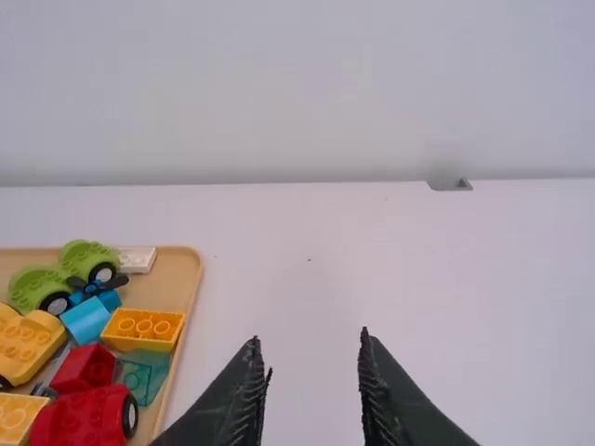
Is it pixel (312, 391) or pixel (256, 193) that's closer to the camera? pixel (312, 391)
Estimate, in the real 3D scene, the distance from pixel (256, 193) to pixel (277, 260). ~15 cm
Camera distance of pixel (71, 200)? ~52 cm
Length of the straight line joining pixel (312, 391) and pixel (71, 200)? ~44 cm
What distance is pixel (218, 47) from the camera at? ~47 cm
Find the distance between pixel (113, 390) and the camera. ~26 cm
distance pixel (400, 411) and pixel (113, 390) ~26 cm
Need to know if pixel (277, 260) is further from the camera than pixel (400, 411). yes
